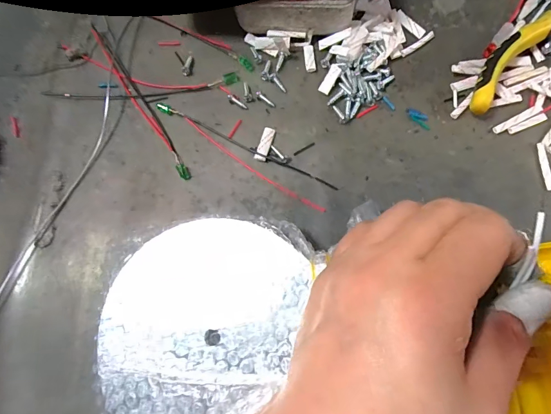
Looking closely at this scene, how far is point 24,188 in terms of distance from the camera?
227 mm

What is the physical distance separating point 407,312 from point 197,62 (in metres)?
0.204

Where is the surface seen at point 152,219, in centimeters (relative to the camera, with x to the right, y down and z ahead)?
(-7.3, 0.7, 21.9)

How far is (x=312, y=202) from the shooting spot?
21.7 centimetres

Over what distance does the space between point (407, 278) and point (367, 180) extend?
10.5 cm

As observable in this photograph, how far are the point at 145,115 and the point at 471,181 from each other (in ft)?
0.682

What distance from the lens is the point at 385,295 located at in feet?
0.403

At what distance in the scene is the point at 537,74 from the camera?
0.755 ft

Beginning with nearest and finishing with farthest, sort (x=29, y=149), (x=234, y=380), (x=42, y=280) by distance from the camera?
(x=234, y=380) < (x=42, y=280) < (x=29, y=149)

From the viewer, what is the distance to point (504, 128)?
8.73 inches

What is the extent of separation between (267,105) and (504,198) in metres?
0.155

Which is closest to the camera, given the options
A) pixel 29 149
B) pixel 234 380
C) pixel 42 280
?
pixel 234 380

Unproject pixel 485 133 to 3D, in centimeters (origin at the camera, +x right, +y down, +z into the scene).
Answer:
(13.2, -4.6, 22.4)

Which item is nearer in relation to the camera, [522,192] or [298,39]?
[522,192]

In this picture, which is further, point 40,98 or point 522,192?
point 40,98

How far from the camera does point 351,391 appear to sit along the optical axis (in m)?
0.121

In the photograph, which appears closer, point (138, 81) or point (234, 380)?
point (234, 380)

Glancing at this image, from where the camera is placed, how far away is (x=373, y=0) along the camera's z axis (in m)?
0.246

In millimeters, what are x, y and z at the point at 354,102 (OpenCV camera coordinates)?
(50, -66, 228)

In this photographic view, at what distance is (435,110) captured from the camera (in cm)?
22.9

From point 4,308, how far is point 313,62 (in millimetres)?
231

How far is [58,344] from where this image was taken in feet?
0.669

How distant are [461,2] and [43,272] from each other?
1.047 ft
